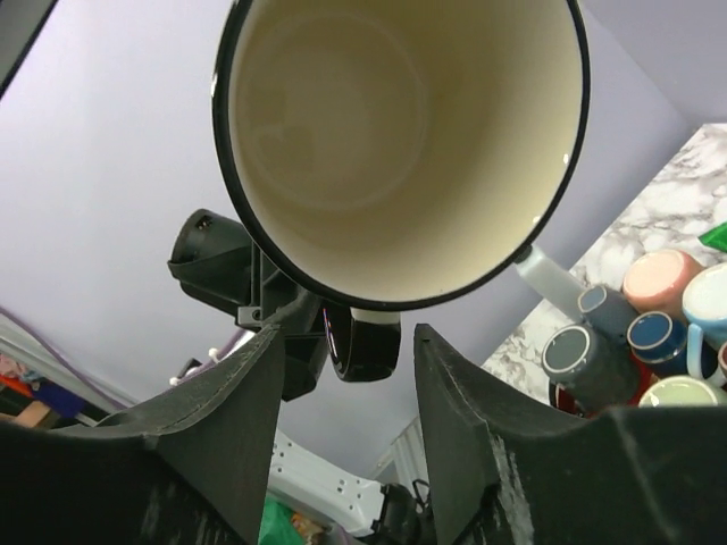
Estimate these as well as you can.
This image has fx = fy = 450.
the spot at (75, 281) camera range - 76.2 centimetres.
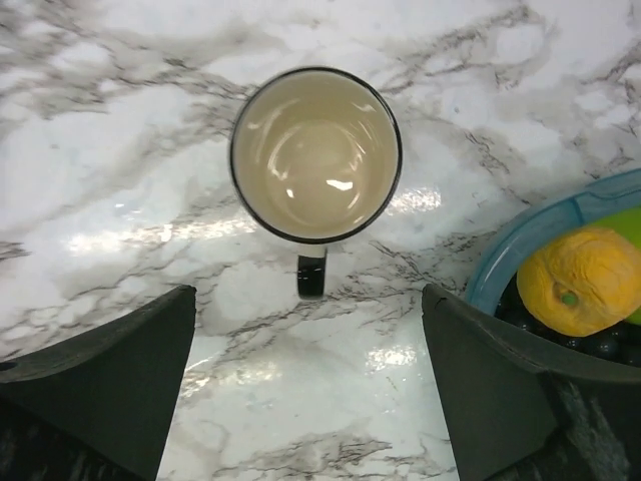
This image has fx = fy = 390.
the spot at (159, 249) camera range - 28.9 centimetres.
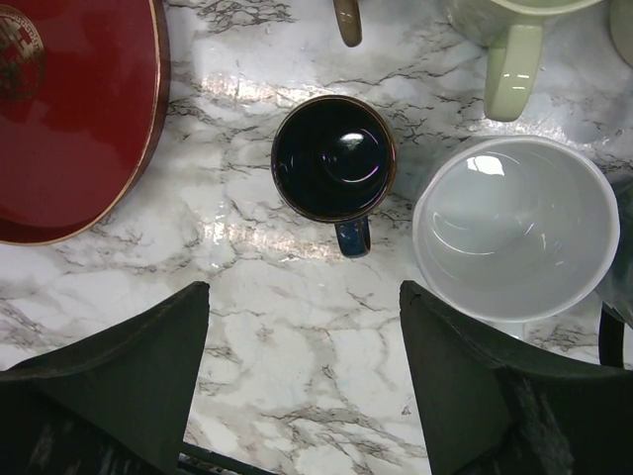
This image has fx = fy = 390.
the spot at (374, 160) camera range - 25.5 centimetres.
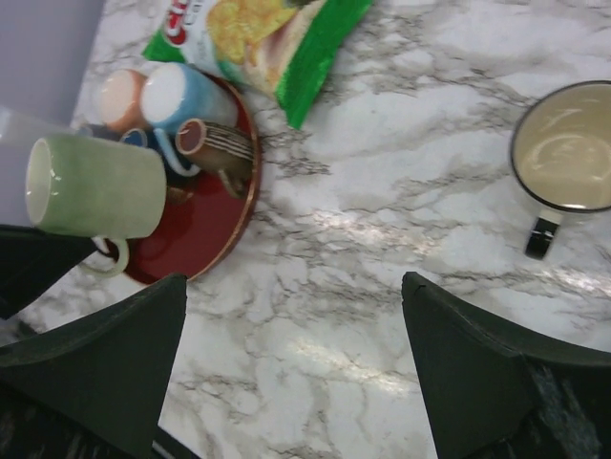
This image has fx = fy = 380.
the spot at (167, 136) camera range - 44.8 centimetres.
